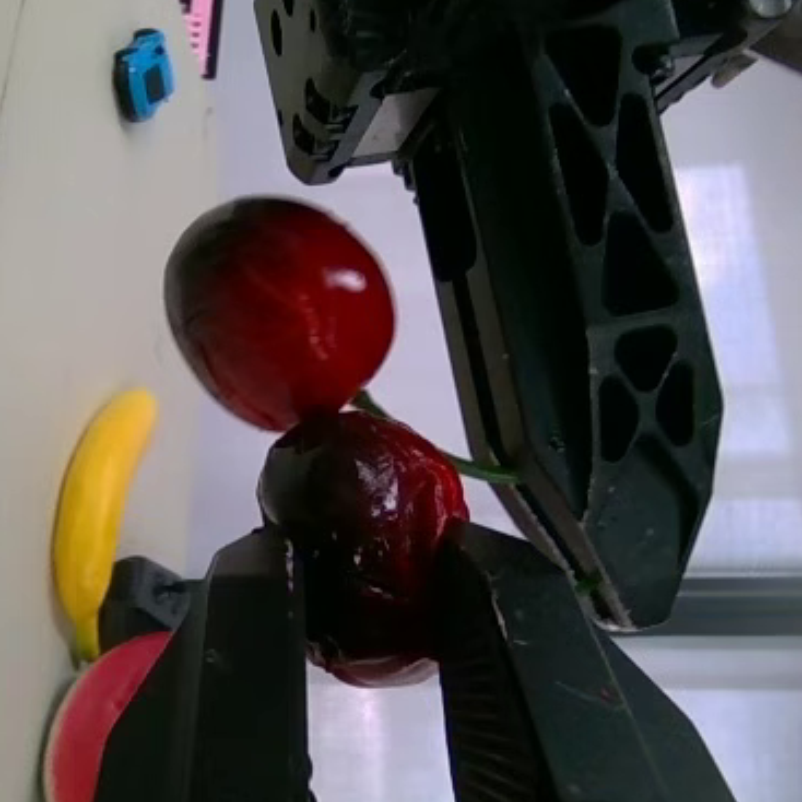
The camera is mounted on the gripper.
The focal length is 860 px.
> Would the red cherry at pixel (x=278, y=300) make it through a 4 cm-wide passage? Write 1 for yes and 0 for no.
1
> I'm wondering how far the red cherry at pixel (x=278, y=300) is from the stem at pixel (x=497, y=475). No need to be exact. Tell me briefly.
It comes to 3 cm.
> How far is the red cherry at pixel (x=278, y=300) from me, looking through this camera? No need to be exact. Tell me briefly.
It's 10 cm away.
